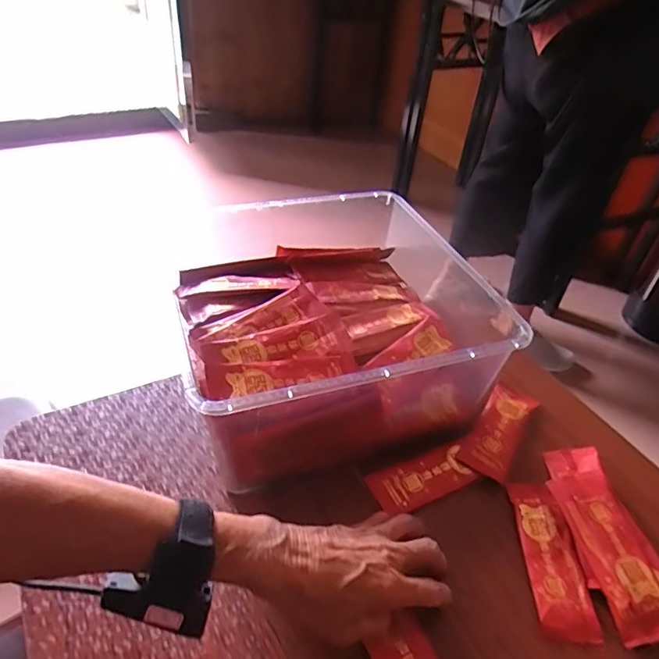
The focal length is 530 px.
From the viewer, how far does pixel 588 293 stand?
1713 mm

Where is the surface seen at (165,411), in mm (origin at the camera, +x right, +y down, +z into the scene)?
(-169, 85, 548)

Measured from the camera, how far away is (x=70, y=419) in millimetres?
523

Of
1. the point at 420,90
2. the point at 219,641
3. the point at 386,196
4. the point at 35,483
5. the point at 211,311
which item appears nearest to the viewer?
the point at 35,483

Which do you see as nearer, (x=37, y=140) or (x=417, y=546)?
(x=417, y=546)

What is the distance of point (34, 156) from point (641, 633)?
7.602ft

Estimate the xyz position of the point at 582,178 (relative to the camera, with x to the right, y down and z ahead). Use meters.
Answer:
(0.547, -0.326, 1.145)

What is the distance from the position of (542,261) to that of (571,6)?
20.65 inches

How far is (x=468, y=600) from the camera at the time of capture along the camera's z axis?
419mm

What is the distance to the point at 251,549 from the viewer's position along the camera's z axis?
339 millimetres

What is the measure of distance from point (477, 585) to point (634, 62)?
40.34 inches

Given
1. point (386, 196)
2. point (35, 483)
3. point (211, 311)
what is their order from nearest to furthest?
point (35, 483), point (211, 311), point (386, 196)

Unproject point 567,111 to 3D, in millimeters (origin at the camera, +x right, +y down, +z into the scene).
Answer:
(488, -448, 1088)

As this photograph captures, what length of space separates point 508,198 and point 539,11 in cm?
43.9

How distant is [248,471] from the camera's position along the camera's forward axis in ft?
1.485

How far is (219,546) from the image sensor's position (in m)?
0.330

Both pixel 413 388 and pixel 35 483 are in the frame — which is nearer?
pixel 35 483

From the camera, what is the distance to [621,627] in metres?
0.408

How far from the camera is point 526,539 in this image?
0.456 metres

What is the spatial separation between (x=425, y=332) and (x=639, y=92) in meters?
0.871

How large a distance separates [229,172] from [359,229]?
1.878 m

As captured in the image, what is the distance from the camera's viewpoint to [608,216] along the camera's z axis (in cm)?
164.5

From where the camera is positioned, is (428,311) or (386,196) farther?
(386,196)
